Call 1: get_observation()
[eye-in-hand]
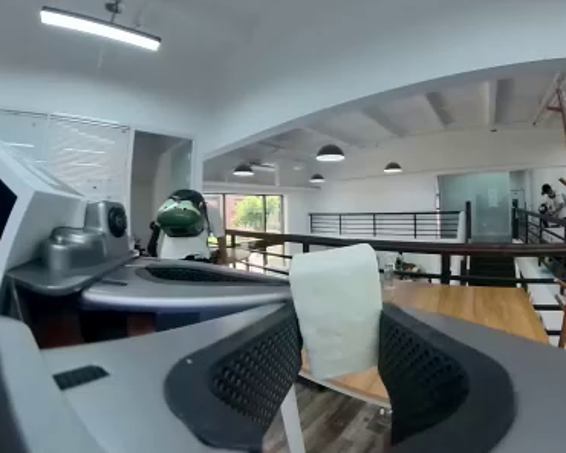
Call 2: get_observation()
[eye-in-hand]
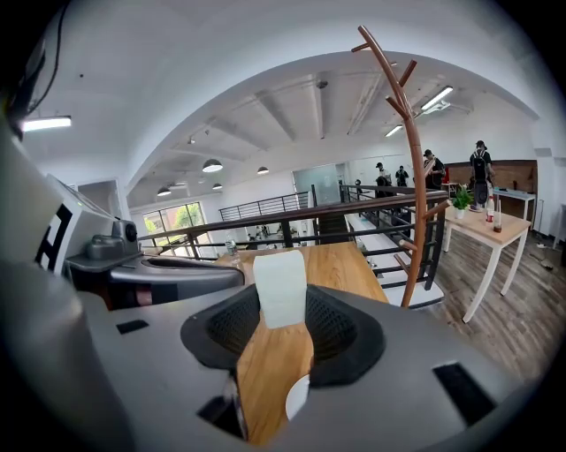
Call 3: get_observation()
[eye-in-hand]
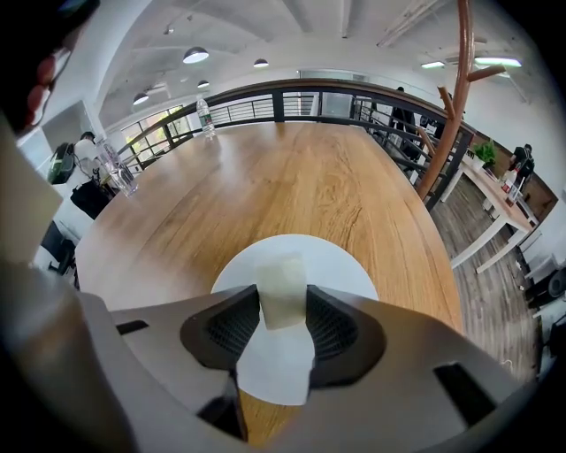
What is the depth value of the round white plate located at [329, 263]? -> around 0.127 m
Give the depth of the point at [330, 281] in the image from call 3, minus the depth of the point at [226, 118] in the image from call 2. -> -2.694 m
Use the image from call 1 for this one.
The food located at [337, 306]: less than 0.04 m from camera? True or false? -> false
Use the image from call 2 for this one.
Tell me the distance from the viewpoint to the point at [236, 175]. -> around 6.071 m
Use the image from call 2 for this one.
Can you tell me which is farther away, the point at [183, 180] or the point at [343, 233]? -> the point at [183, 180]
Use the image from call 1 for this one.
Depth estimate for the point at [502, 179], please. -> around 3.962 m
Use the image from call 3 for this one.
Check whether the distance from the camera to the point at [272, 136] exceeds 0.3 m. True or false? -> true
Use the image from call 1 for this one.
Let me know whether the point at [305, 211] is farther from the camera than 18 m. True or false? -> false
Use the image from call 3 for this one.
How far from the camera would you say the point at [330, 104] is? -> around 3.705 m
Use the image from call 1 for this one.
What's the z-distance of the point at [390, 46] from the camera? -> around 1.312 m
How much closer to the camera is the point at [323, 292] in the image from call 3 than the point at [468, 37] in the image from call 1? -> 0.806 m
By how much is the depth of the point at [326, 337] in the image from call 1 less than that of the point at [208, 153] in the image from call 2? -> 3.734 m
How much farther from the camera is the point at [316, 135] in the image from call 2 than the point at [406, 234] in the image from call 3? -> 4.696 m
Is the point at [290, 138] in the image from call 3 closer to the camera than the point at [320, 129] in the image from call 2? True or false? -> true
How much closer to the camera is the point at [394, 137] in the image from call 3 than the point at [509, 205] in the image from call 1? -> 2.436 m
